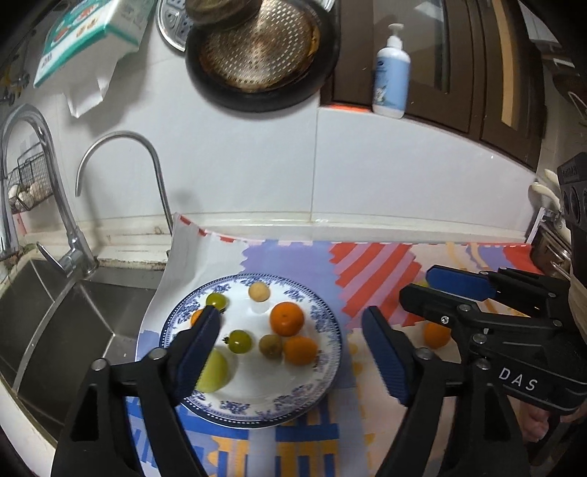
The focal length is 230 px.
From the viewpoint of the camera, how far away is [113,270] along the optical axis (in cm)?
36.5

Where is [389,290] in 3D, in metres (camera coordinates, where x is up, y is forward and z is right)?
(-0.066, 0.330, 0.156)

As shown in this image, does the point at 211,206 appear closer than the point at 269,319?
No

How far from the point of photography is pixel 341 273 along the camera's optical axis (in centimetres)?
36.2

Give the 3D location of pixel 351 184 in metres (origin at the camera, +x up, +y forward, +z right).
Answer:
(0.113, 0.373, 0.106)

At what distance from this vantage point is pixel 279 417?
169 mm

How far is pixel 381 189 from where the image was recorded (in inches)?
14.87

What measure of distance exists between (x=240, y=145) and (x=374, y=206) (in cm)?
26.2

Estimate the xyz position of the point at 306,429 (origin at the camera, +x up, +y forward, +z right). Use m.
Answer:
(-0.176, 0.168, 0.016)

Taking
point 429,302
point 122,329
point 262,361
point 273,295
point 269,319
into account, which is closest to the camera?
point 429,302

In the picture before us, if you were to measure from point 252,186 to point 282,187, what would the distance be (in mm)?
53

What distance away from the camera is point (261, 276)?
0.334m

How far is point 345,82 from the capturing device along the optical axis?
1.057 feet

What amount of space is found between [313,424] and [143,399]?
0.624 feet

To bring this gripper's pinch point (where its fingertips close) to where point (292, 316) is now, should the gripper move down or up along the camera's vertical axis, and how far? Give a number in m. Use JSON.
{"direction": "down", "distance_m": 0.041}

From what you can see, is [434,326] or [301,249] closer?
[434,326]

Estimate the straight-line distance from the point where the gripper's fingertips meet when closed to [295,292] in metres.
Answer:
0.183

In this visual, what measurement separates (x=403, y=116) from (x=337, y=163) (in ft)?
0.594

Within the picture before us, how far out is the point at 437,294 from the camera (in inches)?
4.13

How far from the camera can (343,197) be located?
1.275 ft

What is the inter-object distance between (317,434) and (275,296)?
19.2 cm

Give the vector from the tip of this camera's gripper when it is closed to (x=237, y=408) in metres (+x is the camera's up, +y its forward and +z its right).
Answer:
(-0.121, 0.045, -0.052)

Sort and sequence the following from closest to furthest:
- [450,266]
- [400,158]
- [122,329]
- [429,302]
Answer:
[429,302]
[400,158]
[450,266]
[122,329]

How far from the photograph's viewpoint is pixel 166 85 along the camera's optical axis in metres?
0.255

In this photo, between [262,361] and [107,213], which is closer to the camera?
[262,361]

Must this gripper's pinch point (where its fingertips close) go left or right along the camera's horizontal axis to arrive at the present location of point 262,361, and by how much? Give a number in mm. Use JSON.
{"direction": "left", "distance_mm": 32}

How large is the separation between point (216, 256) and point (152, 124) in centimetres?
26.9
